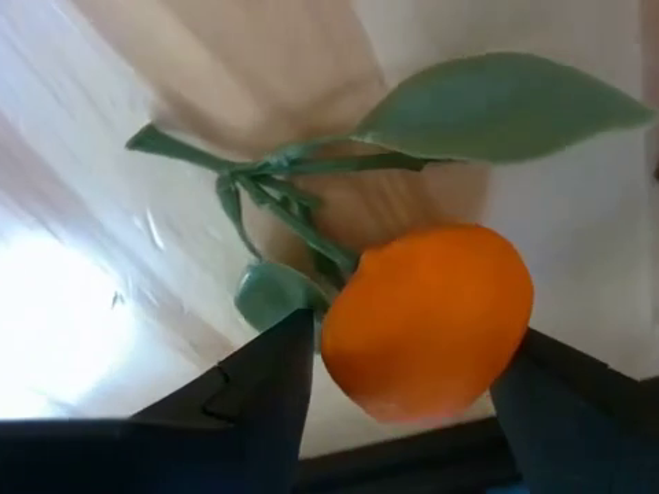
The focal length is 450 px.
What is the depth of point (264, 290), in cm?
11.2
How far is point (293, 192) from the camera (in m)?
0.10
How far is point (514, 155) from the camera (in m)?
0.09
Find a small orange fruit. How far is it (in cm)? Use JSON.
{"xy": [426, 321], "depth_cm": 8.0}
